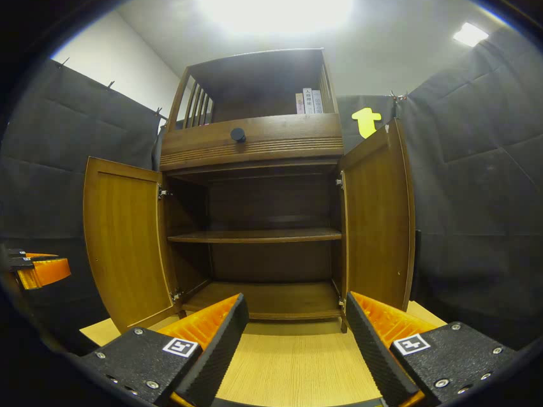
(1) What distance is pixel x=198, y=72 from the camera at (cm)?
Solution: Pixel x=198, y=72 sits about 66.8 centimetres away.
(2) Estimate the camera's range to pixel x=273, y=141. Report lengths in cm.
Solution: 52.8 centimetres.
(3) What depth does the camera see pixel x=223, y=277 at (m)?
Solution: About 0.858 metres from the camera.
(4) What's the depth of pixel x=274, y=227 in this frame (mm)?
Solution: 807 millimetres or so.
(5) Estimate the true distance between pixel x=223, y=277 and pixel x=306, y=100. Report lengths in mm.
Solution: Just about 959 millimetres.
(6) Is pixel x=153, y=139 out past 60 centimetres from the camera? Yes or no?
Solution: Yes
